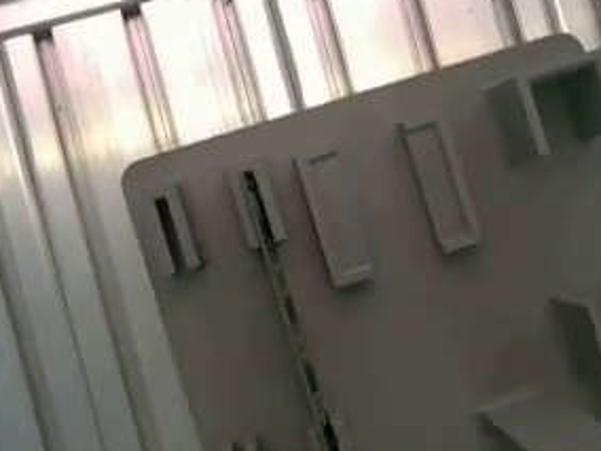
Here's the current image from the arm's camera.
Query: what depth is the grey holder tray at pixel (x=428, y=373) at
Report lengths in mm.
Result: Approx. 358mm
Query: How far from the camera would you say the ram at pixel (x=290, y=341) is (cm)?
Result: Approx. 35.5cm
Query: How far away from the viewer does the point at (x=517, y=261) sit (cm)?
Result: Approx. 35.9cm
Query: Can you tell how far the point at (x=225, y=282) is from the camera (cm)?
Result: Approx. 35.3cm
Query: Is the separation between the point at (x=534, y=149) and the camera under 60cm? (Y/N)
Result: Y
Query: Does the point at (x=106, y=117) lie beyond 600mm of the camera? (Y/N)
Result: N
